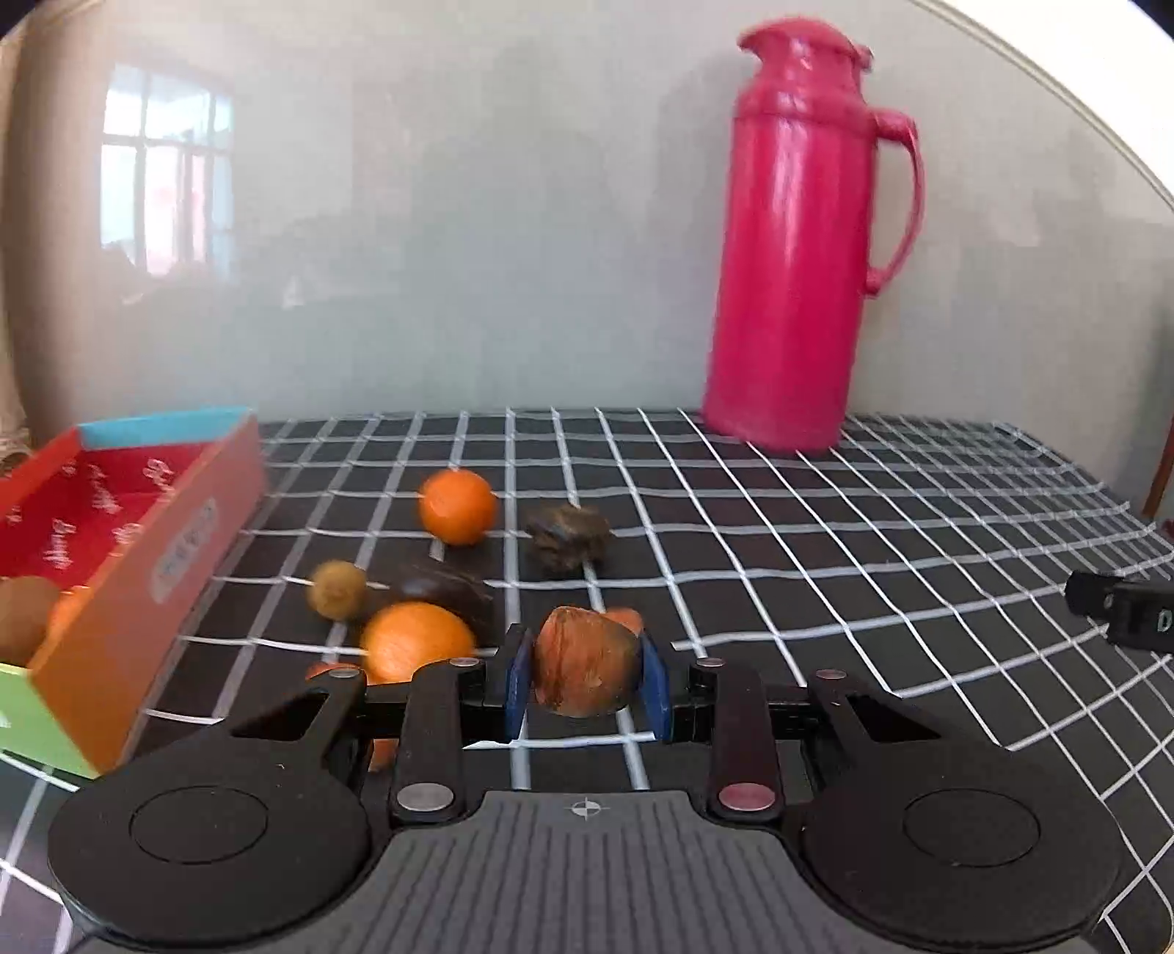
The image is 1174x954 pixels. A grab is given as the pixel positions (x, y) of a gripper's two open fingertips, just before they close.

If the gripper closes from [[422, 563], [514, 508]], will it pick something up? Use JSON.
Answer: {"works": true}

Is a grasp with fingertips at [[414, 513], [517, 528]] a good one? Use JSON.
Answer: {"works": true}

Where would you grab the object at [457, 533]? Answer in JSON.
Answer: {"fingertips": [[405, 533], [513, 530]]}

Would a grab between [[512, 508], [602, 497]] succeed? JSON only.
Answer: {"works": false, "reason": "misses"}

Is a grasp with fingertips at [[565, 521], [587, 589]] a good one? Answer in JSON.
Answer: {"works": true}

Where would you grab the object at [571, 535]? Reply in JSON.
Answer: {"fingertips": [[514, 552], [617, 540]]}

